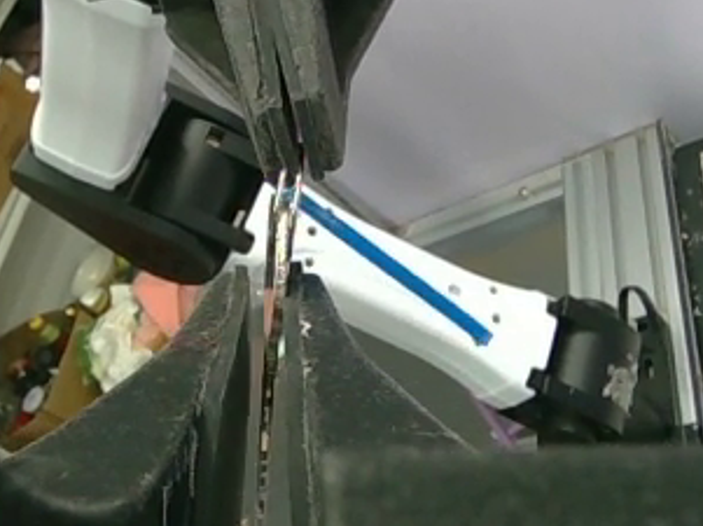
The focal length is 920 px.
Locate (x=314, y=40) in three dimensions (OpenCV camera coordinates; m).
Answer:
(-0.005, -0.031, 0.127)

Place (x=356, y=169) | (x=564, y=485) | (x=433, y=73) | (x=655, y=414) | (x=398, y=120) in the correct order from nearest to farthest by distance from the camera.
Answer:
(x=564, y=485), (x=655, y=414), (x=433, y=73), (x=398, y=120), (x=356, y=169)

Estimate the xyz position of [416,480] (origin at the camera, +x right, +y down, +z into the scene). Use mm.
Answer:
(2, 8, 34)

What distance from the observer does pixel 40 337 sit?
7.405 ft

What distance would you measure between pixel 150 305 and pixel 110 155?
1.700m

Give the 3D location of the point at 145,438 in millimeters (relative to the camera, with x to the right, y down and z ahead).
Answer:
(-18, 15, 83)

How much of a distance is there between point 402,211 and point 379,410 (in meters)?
0.858

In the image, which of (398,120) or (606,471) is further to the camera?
(398,120)

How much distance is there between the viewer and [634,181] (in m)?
0.794

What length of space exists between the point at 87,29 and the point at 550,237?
53.8 cm

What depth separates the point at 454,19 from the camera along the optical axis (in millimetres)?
737

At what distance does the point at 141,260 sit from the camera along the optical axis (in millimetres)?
521

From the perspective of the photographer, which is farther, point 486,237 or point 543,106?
point 486,237

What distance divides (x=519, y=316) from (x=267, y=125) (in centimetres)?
44.6

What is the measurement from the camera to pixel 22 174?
0.473m

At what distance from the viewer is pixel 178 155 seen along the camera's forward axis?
18.56 inches

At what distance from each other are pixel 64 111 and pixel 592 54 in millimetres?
475

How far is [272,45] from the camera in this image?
0.128 meters

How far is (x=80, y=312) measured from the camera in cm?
225.2

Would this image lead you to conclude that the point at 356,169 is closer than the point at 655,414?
No

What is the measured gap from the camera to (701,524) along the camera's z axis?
34 millimetres

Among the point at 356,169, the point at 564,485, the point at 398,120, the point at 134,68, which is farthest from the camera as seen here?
the point at 356,169

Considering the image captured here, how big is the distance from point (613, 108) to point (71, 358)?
168.8 cm
